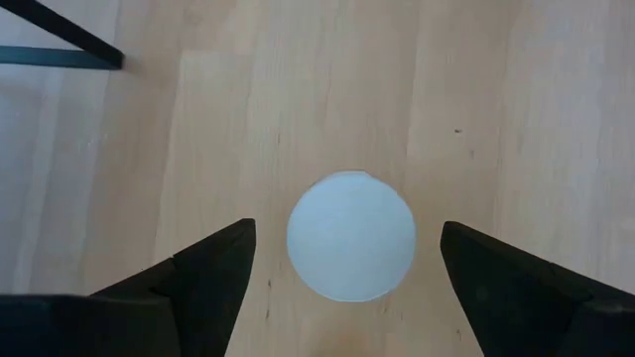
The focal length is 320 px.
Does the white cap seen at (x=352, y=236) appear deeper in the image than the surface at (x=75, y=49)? no
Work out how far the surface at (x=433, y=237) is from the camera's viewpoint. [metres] 0.171
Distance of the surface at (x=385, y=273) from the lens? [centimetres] 11.0
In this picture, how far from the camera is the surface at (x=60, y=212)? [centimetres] 20.2
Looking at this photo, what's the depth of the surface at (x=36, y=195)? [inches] 8.1
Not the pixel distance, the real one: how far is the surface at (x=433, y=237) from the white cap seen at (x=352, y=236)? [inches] 3.0
